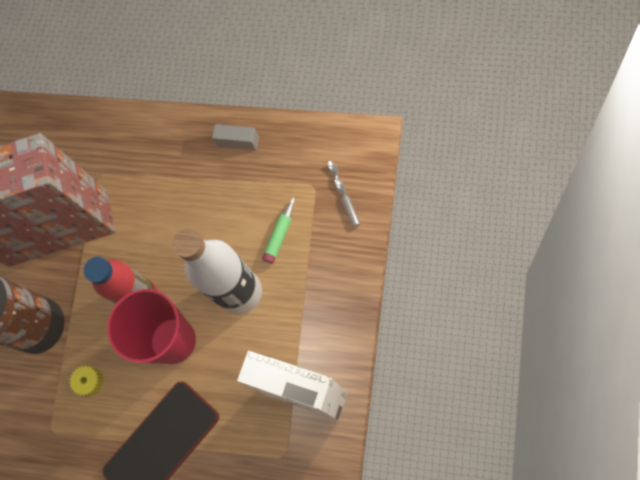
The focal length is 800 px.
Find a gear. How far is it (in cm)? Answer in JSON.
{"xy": [86, 381], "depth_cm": 102.9}
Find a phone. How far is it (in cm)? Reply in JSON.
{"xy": [164, 437], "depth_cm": 98.8}
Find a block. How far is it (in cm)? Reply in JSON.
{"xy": [235, 137], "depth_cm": 106.6}
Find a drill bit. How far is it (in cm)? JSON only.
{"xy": [344, 197], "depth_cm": 104.3}
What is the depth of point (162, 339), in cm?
102.8
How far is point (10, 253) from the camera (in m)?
1.047
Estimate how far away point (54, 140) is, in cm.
113.8
